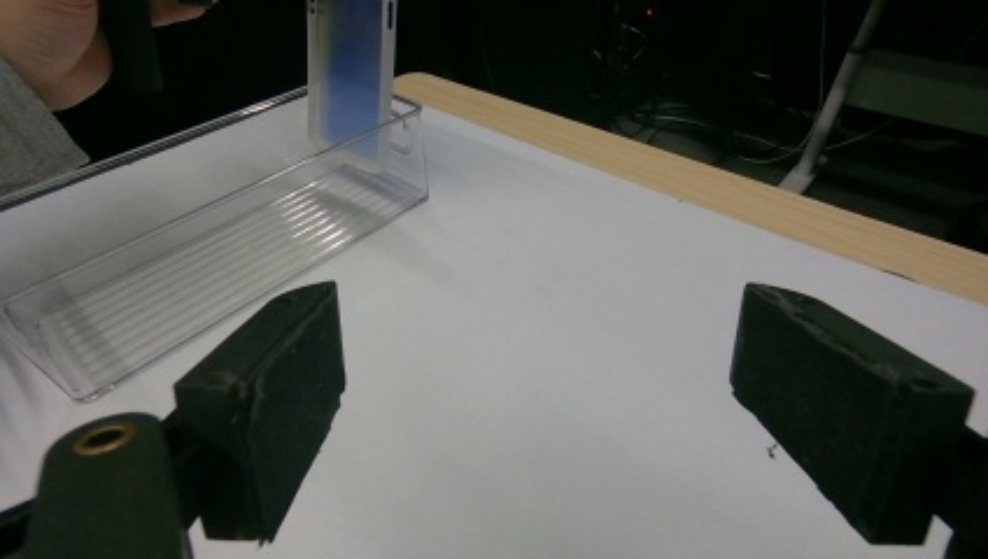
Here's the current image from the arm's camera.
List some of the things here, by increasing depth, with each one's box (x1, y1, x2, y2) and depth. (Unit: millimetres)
clear plastic tray: [0, 100, 429, 401]; 298 mm
blue smartphone: [308, 0, 396, 147]; 342 mm

